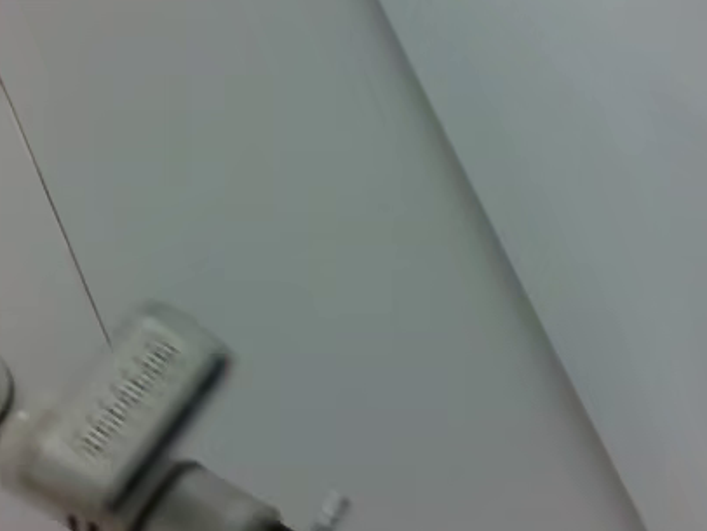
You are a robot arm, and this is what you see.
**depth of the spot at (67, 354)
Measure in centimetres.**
83.4

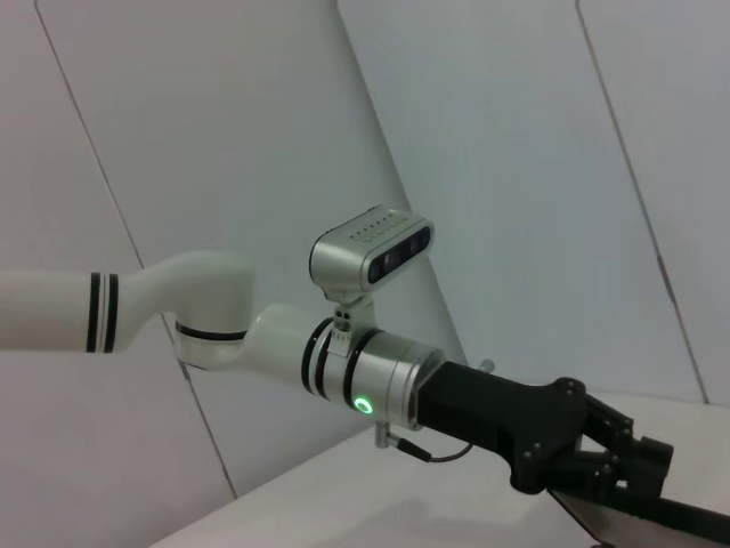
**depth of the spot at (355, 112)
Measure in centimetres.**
102.9

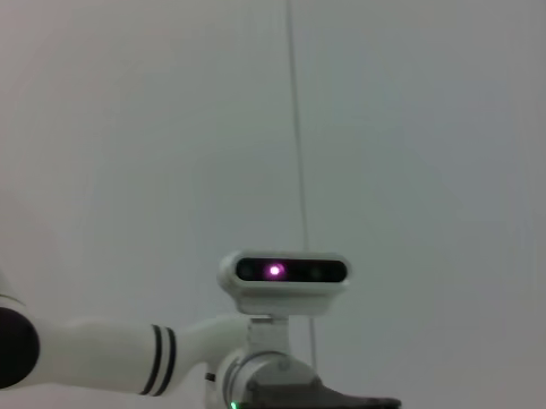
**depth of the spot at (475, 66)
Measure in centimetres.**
82.4

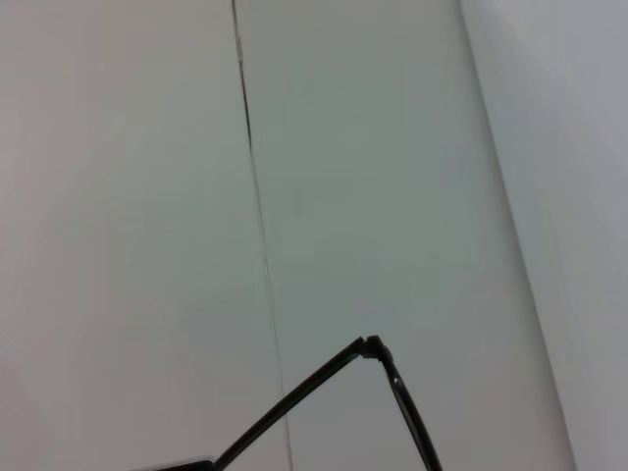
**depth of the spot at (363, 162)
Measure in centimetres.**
73.4

